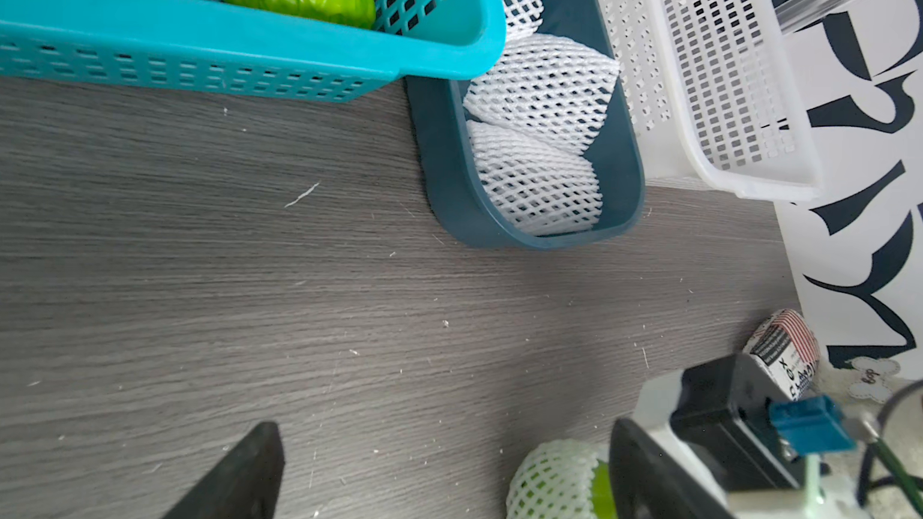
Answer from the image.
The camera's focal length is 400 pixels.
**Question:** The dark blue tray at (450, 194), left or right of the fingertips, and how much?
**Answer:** right: 0.3 inches

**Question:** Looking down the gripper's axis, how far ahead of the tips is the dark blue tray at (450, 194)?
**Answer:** ~6.0 inches

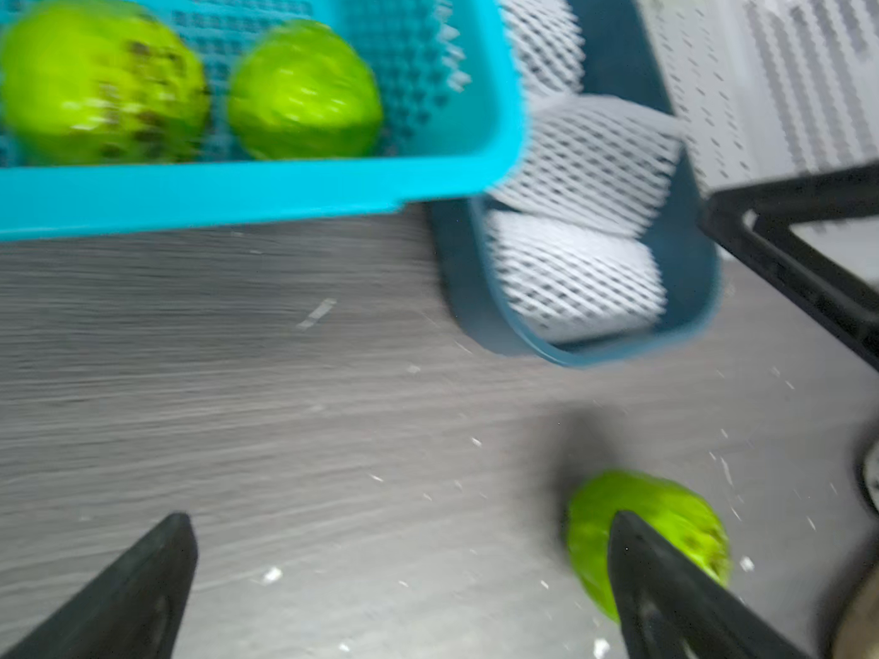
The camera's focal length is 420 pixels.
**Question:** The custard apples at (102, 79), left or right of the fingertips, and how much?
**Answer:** left: 3.9 inches

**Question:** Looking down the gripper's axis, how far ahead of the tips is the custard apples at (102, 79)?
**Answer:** ~3.9 inches

